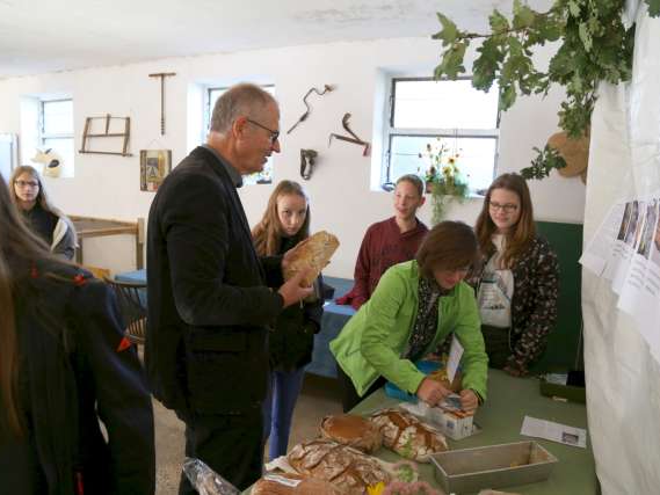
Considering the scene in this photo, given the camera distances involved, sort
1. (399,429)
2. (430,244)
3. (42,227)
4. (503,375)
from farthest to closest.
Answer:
(42,227) → (503,375) → (430,244) → (399,429)

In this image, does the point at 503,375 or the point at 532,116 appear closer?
the point at 503,375

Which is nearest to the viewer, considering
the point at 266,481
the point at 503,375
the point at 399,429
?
the point at 266,481

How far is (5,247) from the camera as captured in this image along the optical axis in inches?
31.2

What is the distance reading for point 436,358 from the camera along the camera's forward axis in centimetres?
176

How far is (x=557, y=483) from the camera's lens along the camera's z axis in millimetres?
1170

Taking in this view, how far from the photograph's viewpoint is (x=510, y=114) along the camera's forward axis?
11.4 feet

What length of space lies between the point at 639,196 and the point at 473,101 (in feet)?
10.7

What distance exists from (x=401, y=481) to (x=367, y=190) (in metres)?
3.19

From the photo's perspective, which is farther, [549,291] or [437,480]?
[549,291]

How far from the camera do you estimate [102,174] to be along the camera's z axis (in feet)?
18.3

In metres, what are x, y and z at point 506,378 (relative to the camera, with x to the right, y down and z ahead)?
(0.65, 0.48, 1.85)

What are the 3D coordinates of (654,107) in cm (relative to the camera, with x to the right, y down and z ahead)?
(48, -21, 74)

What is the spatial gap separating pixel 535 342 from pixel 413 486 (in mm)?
1085

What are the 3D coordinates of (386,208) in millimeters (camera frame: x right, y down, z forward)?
(455, -315, 4044)

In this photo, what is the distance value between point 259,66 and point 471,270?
10.7 feet

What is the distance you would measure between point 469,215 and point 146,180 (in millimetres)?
3293

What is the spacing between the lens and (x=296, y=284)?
4.91 feet

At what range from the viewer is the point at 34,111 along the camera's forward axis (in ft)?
21.0

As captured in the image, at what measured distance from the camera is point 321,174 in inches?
168

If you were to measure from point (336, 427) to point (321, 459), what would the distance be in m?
0.18

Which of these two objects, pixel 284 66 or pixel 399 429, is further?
pixel 284 66

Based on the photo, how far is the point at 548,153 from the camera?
2.42 m
